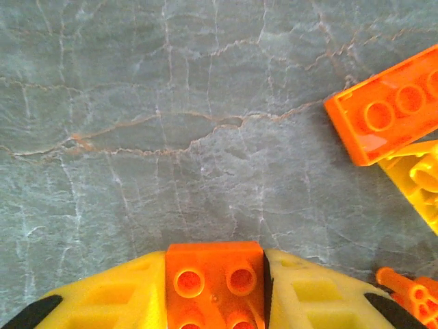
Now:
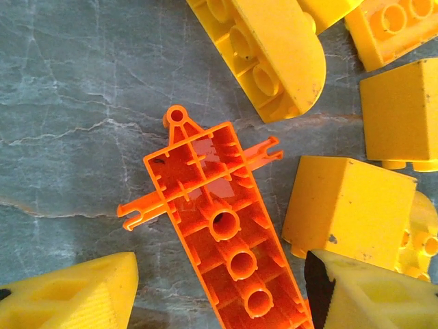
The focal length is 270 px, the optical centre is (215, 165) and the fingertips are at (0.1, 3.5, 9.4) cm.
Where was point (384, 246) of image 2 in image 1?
out of view
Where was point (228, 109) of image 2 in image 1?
[423, 253]
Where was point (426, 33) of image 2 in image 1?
out of view
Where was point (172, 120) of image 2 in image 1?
[415, 299]
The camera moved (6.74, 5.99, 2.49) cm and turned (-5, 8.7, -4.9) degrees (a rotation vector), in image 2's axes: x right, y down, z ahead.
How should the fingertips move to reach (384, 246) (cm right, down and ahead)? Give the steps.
Match in image 1: out of view, so can't triangulate
Depth ≈ 9.8 cm
Right of the camera = (x − centre x) × depth / focal length = (384 − 215) × 9.8 / 270 = 6.1 cm
Down from the camera = (y − centre y) × depth / focal length = (246 − 165) × 9.8 / 270 = 2.9 cm
Offset = (right, down, depth) − fingertips = (6.1, 2.9, 9.8) − (0.1, 3.5, 9.4) = (6.0, -0.6, 0.4) cm
Is that point where the fingertips would close? no
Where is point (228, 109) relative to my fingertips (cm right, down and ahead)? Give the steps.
Match in image 1: (423, 253)
Lens distortion: small
Without the rotation = (423, 253) rotated by (5, -8.7, 4.9) degrees = (354, 234)
Disparity in x = 354 − 228 = 126 px
Pixels from centre = 354 − 215 = 139 px
Depth = (focal length × move right − pixels from centre × move ahead) / disparity = (270 × 6.74 − 139 × 2.49) / 126 = (1819.8 − 346.11) / 126 = 1473.69 / 126 = 11.7 cm
Right of the camera = (x − centre x) × depth / focal length = (228 − 215) × 11.7 / 270 = 0.6 cm
Down from the camera = (y − centre y) × depth / focal length = (109 − 165) × 11.7 / 270 = -2.4 cm
Offset = (right, down, depth) − fingertips = (0.6, -2.4, 11.7) − (0.1, 3.5, 9.4) = (0.5, -5.9, 2.3) cm
Is that point where the fingertips would close? no
